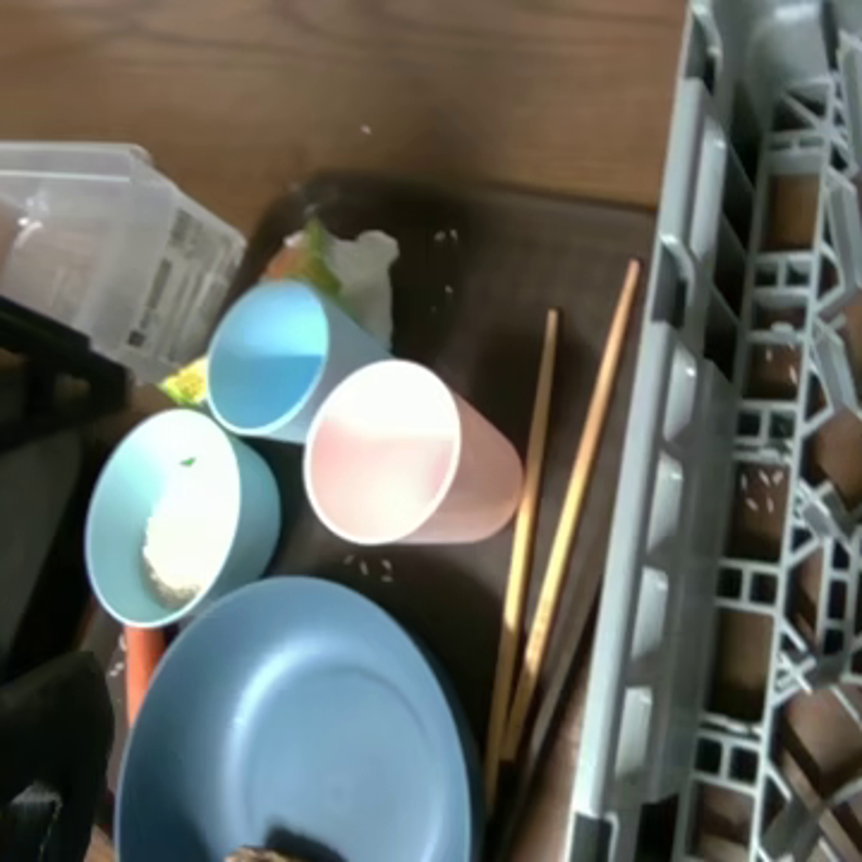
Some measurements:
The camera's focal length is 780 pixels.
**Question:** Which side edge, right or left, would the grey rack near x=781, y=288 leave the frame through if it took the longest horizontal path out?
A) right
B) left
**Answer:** B) left

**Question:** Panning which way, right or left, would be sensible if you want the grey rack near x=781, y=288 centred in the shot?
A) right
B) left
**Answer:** A) right

